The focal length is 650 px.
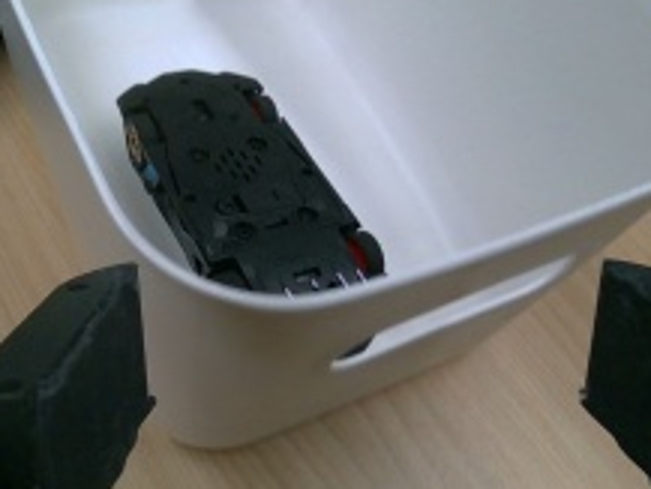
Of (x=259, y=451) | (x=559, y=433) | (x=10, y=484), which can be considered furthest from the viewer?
(x=559, y=433)

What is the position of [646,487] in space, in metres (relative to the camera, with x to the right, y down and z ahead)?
(0.140, 0.106, 0.285)

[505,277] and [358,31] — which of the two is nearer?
[505,277]

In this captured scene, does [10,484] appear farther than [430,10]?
No

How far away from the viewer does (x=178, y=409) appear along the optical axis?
20.3cm

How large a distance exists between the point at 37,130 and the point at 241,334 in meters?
0.186

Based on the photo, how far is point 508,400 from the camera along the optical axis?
29.0cm

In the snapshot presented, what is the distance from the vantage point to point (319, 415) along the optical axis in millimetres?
264

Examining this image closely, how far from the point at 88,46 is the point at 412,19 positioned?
16.4cm

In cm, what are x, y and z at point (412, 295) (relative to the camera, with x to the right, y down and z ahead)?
(2.0, 1.2, 15.5)

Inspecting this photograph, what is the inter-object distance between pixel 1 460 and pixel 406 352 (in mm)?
164

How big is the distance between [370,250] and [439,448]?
91 millimetres

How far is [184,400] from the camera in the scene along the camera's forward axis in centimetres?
19.2

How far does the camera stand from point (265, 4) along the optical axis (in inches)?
14.84

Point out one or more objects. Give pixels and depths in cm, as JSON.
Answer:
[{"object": "black toy car", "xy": [250, 187], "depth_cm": 25.1}]

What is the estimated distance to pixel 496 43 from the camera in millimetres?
279

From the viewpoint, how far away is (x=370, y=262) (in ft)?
0.804

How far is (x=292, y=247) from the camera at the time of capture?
238mm
